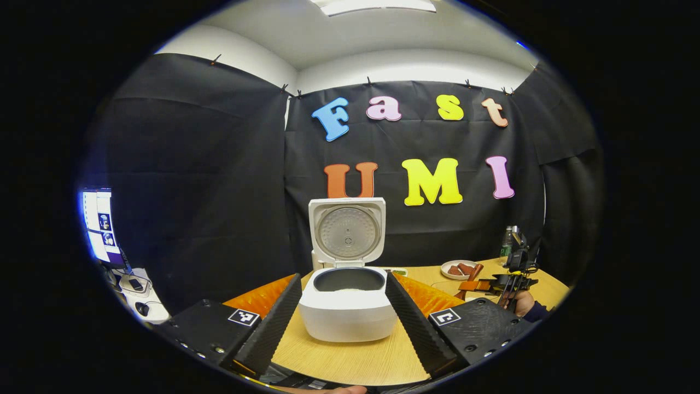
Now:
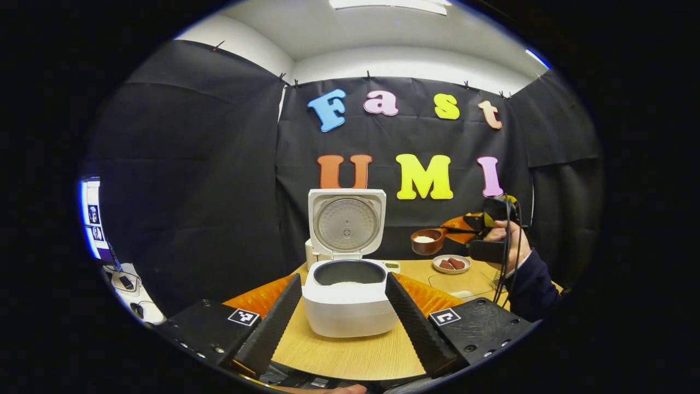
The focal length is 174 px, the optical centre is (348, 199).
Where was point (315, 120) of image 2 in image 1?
[320, 129]
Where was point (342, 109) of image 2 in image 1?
[345, 117]
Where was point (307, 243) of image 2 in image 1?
[312, 251]
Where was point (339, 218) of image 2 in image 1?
[339, 226]
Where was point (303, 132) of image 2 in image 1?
[309, 142]
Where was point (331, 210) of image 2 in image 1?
[331, 220]
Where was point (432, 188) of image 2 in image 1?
[441, 193]
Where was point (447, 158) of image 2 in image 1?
[454, 161]
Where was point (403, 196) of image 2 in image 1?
[411, 203]
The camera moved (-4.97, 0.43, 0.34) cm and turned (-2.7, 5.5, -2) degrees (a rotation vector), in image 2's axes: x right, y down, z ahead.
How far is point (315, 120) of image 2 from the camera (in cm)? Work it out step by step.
Match in image 1: (320, 129)
Lens distortion: too large to triangulate
Depth by eye ≈ 98.8 cm
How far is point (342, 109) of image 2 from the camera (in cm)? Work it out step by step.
Match in image 1: (345, 117)
Lens distortion: too large to triangulate
Depth by eye ≈ 96.4 cm
